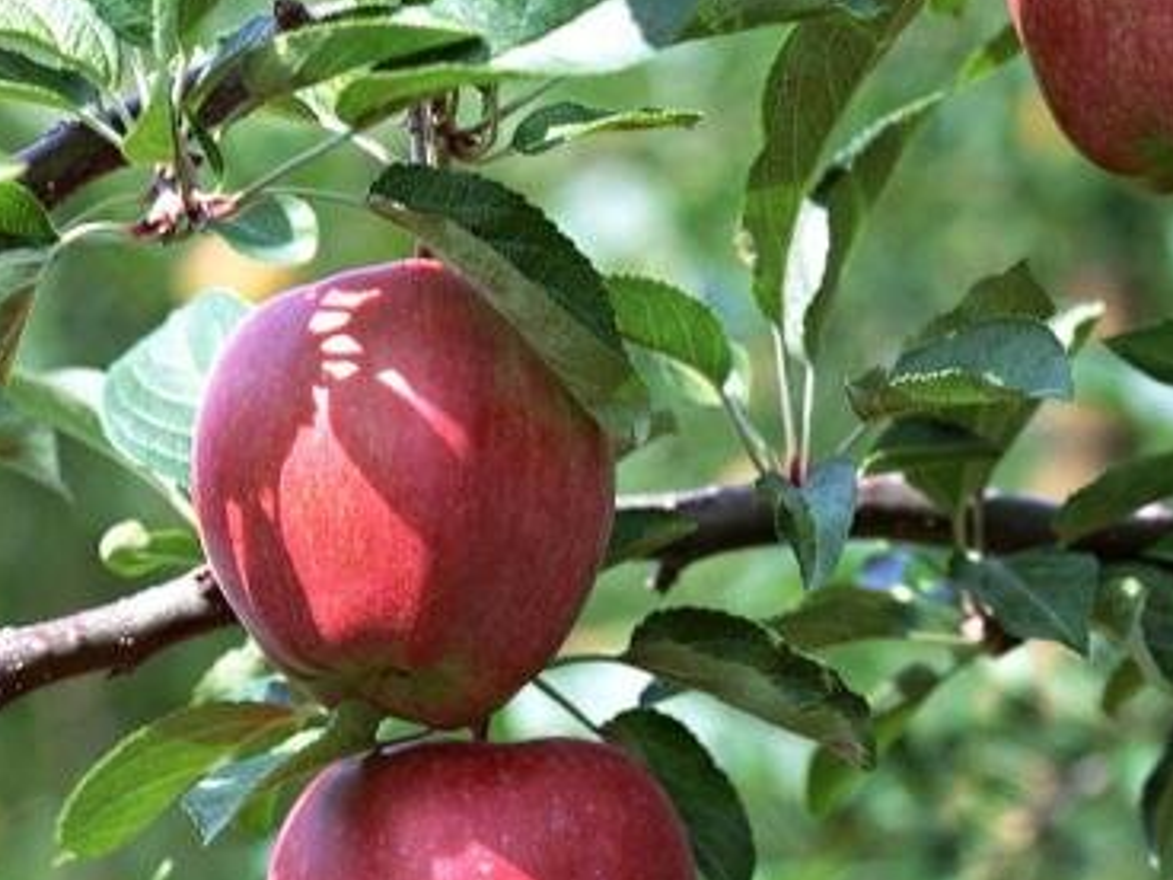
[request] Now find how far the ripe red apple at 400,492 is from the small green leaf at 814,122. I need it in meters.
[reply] about 0.173 meters
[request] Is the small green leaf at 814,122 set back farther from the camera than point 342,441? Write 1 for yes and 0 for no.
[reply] 1
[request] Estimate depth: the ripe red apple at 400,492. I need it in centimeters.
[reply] about 76.7 centimeters
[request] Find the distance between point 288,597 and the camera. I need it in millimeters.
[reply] about 777 millimeters
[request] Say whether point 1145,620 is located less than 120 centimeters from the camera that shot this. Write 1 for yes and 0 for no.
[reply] 1
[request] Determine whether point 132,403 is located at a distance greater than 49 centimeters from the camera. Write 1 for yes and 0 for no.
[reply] 1
